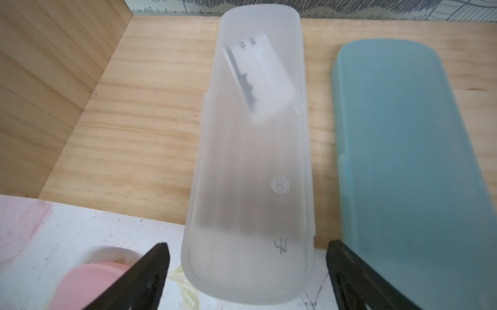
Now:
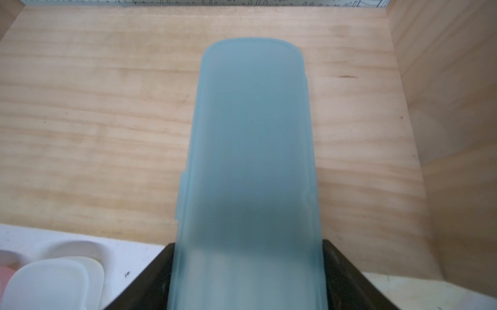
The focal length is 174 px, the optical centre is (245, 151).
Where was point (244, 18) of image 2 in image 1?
[353, 30]
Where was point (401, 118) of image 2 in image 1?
out of view
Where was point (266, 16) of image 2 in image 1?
[376, 29]
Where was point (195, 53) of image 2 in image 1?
[311, 62]
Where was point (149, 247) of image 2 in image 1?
[253, 251]
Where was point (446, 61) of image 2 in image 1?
out of view
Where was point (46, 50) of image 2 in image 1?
[162, 56]
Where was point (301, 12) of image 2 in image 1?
[411, 25]
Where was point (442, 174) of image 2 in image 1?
out of view
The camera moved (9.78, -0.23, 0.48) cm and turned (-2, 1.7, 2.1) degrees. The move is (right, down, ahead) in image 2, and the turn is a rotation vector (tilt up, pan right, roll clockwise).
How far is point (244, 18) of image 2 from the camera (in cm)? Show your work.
In image 1: (353, 30)
Lens distortion: small, but non-square pixels can throw off triangulation
Depth by eye: about 16.4 cm
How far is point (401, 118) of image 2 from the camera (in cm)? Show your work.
In image 1: out of view, so can't triangulate
Depth by eye: about 12.4 cm
